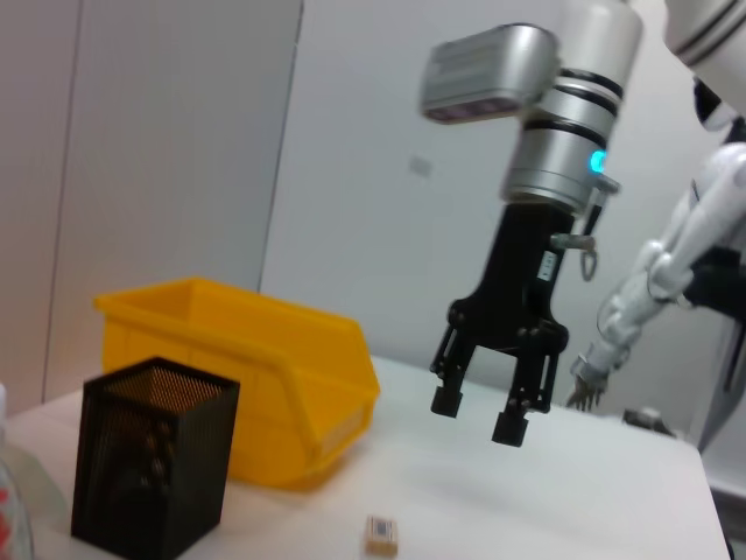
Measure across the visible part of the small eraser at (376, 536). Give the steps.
True span ≈ 2.2 cm
Edges: (365, 535), (396, 538)
Span in pixels = √((396 - 365)² + (538 - 535)²) = 31 px
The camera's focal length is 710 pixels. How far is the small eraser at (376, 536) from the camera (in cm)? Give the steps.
Distance from the camera = focal length · true span / span in pixels = 710 · 2.2 / 31 = 50.4 cm
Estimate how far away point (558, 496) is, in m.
0.65
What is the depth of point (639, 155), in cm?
246.3
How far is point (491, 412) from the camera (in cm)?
82.0
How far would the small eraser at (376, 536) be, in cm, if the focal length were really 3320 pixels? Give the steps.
Distance from the camera = focal length · true span / span in pixels = 3320 · 2.2 / 31 = 235.6 cm
